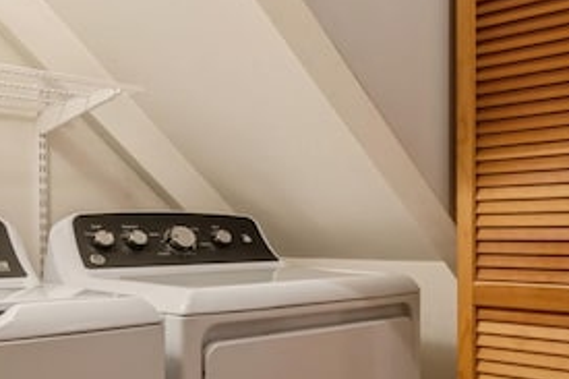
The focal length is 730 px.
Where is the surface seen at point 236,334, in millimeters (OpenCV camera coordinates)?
(-88, 282, 1423)

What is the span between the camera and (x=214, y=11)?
1616 mm

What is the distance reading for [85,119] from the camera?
2.17 metres

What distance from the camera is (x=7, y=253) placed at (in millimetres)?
1662

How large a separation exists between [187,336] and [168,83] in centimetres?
85

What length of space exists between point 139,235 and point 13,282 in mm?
339

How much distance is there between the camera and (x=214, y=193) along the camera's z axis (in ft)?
7.71

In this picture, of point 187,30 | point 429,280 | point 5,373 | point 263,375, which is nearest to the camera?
point 5,373

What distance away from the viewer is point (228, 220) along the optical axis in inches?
81.0

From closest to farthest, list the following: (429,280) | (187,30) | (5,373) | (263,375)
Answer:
(5,373), (263,375), (187,30), (429,280)

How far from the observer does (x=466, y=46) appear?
1646 millimetres

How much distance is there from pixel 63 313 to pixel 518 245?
3.05ft

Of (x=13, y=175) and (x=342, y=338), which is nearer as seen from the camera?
(x=342, y=338)

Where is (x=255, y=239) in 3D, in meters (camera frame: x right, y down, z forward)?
(-0.08, 0.14, 2.07)

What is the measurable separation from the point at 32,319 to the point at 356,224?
1.06 metres

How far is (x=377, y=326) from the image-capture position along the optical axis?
165cm

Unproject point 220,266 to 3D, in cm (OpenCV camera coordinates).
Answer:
(-16, 20, 192)

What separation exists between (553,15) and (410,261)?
88cm

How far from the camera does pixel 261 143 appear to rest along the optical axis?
1.96 m

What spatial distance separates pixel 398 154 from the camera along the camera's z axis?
1.65 metres

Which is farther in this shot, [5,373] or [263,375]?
[263,375]

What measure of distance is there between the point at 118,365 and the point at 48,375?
119 mm

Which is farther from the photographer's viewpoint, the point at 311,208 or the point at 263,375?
the point at 311,208
